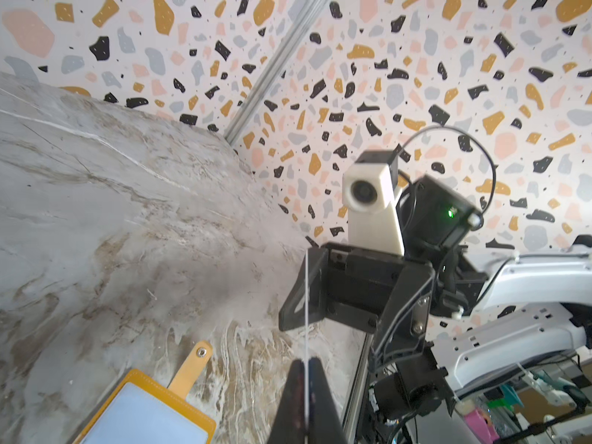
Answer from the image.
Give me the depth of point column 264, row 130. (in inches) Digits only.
33.4
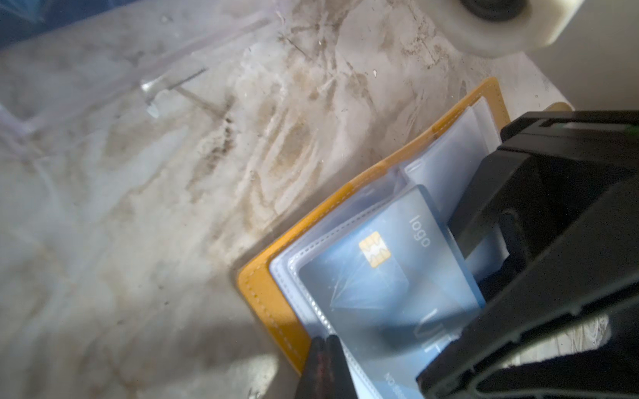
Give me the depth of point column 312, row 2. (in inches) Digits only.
5.3
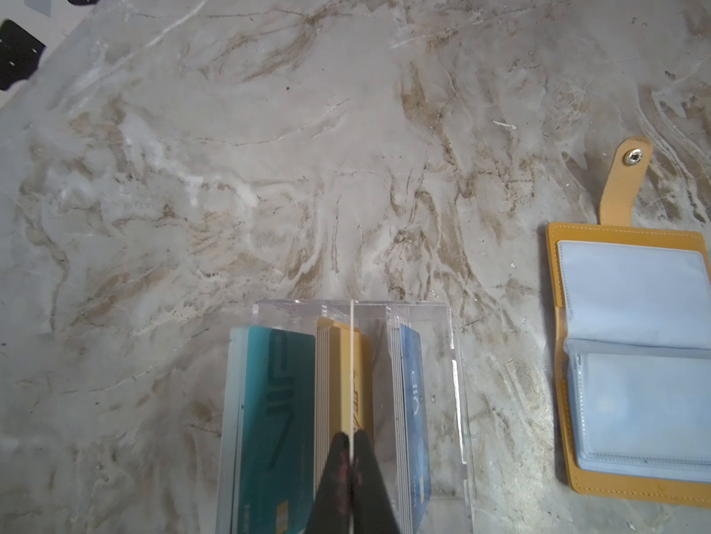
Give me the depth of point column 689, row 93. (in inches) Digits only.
10.0
